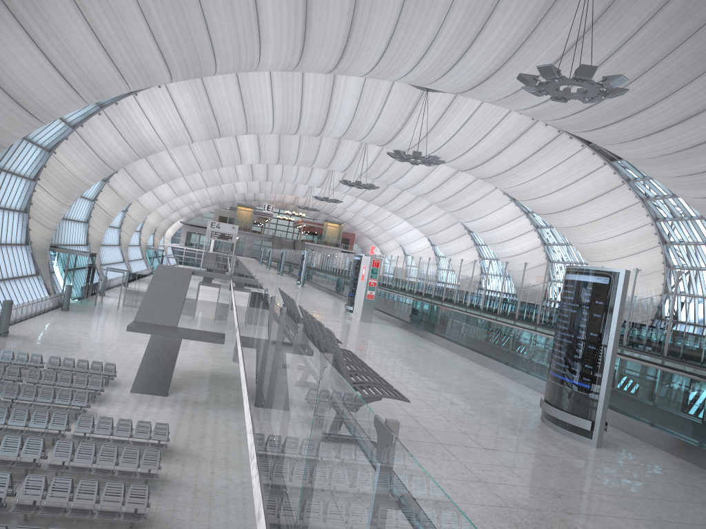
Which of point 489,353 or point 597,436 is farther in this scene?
point 489,353

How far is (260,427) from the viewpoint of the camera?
4.40m

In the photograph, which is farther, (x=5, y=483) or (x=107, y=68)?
(x=107, y=68)

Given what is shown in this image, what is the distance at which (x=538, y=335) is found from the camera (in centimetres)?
998

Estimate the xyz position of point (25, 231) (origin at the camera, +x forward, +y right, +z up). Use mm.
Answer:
(42165, -22561, 2258)

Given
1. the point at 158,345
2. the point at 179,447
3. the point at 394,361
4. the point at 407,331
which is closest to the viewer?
the point at 394,361

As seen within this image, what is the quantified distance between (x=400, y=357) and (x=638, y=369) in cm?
422

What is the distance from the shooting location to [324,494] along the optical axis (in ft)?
6.69

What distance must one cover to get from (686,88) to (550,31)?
292 inches

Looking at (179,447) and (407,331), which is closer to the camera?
(407,331)

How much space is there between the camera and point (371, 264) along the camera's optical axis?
16945 millimetres

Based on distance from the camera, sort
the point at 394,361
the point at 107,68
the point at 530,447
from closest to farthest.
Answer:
the point at 530,447 < the point at 394,361 < the point at 107,68

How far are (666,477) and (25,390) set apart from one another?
776 inches

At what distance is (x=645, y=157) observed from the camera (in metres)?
35.1

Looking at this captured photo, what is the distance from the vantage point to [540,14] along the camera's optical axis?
25768 mm

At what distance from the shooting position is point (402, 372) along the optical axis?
30.2 feet

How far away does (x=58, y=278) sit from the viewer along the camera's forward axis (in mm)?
48042

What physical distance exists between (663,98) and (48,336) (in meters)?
33.8

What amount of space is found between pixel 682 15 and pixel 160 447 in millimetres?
25741

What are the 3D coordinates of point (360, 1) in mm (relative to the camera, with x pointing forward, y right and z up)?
(25245, 327, 10860)

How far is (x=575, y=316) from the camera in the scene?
682 centimetres

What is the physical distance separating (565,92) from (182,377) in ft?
67.7

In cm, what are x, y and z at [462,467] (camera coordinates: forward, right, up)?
(489, 88, -162)
